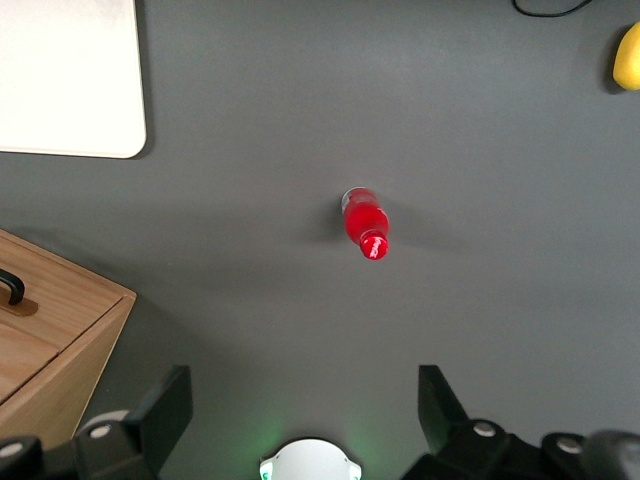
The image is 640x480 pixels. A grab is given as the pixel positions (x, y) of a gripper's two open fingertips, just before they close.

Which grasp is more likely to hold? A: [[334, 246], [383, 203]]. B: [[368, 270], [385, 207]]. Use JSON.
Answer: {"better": "B", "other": "slips"}

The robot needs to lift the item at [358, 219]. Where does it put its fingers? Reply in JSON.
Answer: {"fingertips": [[348, 243], [390, 224]]}

